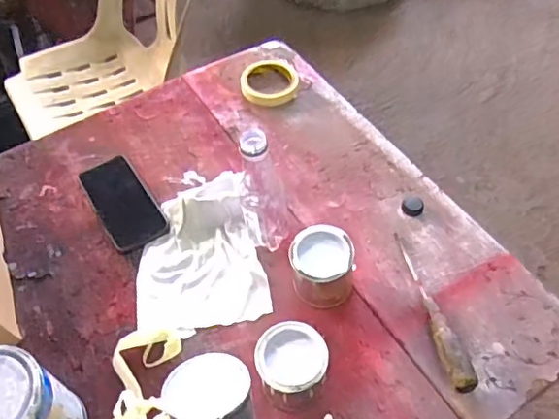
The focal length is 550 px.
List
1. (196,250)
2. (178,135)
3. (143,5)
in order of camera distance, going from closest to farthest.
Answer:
(196,250)
(178,135)
(143,5)

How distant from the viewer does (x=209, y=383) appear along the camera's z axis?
49.9 centimetres

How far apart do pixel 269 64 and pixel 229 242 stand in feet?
1.170

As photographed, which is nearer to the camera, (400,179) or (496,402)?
(496,402)

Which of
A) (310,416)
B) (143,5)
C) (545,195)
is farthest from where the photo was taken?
(143,5)

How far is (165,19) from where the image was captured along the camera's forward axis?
51.18 inches

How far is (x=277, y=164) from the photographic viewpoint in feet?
2.660

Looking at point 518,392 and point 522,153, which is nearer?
point 518,392

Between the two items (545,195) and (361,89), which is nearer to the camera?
(545,195)

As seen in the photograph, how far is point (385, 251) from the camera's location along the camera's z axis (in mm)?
718

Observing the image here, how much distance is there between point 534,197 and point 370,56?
0.785 metres

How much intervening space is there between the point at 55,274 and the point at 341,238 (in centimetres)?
37.6

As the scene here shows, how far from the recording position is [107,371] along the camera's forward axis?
0.644 metres

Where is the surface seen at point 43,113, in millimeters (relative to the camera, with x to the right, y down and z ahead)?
(-546, -221, 1266)

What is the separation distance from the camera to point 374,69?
6.593 ft

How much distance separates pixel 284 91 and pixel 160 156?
0.764 ft

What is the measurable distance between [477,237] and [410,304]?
14.5 cm

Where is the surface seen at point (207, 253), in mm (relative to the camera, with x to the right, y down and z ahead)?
(-96, 58, 725)

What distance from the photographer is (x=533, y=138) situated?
1773 millimetres

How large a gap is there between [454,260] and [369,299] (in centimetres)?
13.0

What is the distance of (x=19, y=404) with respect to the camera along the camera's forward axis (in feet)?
1.609

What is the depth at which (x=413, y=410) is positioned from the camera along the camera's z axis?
23.53 inches

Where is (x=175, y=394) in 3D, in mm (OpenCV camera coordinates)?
(-94, 167, 495)
